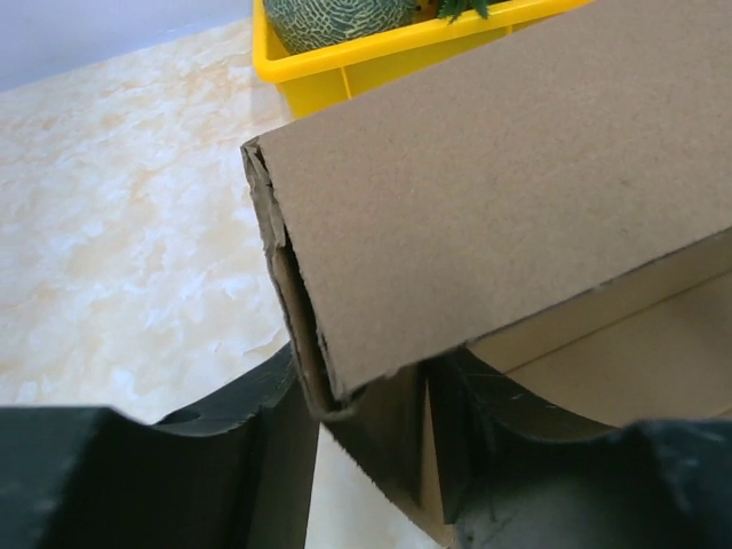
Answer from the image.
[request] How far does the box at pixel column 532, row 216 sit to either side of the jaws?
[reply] right: 2.6 cm
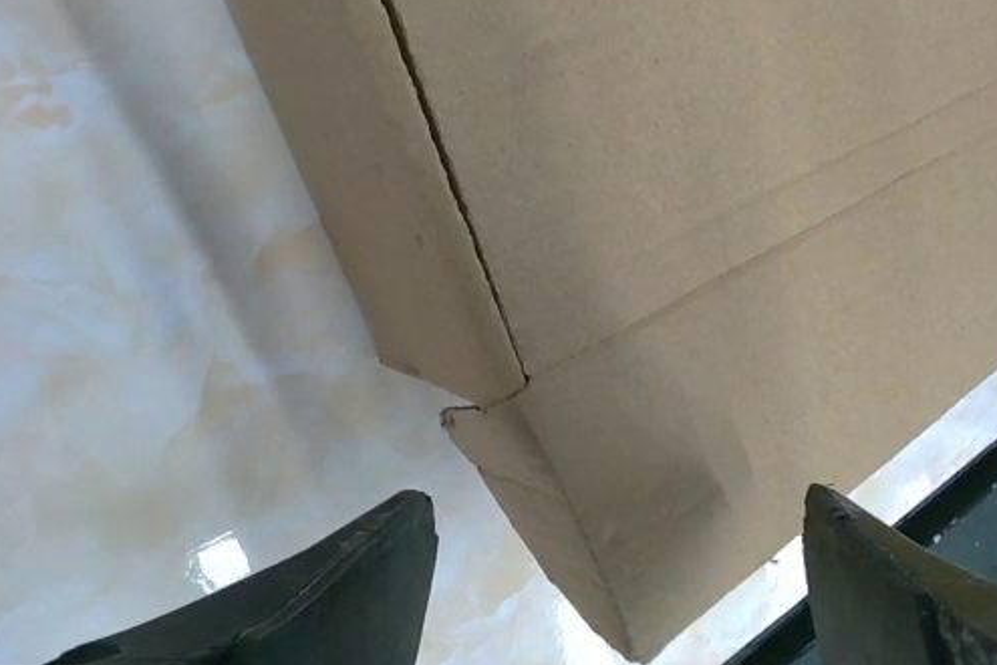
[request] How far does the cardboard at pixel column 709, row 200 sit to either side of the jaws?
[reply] right: 1.7 cm
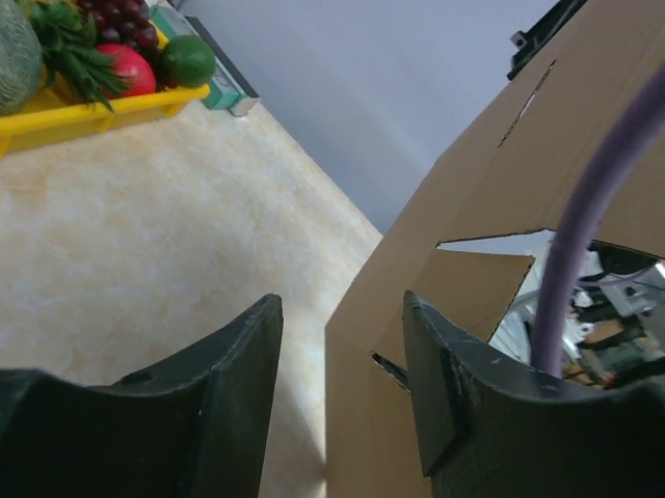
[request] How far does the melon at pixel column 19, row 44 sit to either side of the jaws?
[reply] left: 26.5 cm
